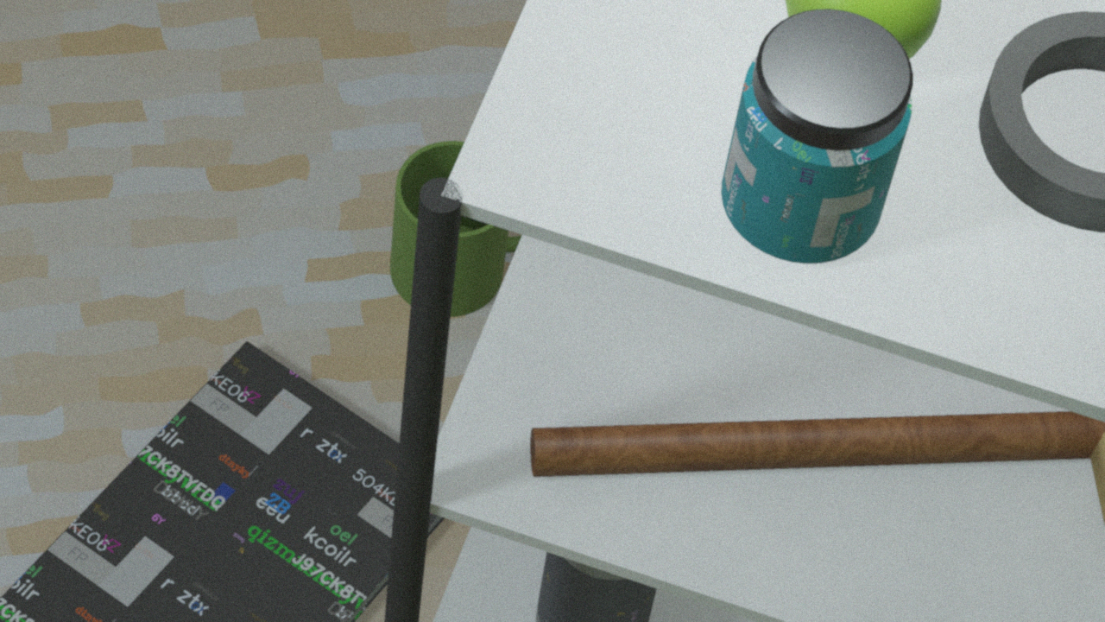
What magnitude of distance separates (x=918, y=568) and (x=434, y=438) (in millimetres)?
258

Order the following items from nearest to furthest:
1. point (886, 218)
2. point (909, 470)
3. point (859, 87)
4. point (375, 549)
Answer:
point (859, 87)
point (886, 218)
point (909, 470)
point (375, 549)

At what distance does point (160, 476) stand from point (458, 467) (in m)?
0.33

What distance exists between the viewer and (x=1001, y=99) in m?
1.33

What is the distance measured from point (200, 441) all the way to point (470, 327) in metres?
0.19

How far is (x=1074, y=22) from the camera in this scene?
53.43 inches

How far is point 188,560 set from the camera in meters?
1.78

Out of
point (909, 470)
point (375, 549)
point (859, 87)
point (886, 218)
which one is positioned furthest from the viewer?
point (375, 549)

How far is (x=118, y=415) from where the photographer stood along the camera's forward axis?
6.064ft

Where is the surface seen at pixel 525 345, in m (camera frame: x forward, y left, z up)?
(1.578, 0.014, -0.018)

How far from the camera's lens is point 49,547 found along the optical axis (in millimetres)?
1779

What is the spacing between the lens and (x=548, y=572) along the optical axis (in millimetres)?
1717

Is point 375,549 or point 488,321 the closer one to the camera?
point 488,321

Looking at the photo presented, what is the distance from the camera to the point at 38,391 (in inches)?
72.94

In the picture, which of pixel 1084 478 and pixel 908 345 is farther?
pixel 1084 478

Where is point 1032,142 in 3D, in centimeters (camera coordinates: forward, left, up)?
(131.7, -20.9, 7.3)

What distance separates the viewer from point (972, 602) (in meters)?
1.52

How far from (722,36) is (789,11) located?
0.04m

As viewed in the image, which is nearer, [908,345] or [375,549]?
[908,345]

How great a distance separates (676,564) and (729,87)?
0.918 feet

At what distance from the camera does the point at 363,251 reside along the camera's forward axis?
1.93 meters

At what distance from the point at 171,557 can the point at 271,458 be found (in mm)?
90

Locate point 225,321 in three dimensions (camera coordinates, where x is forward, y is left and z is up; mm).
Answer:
(1892, 204, -7)
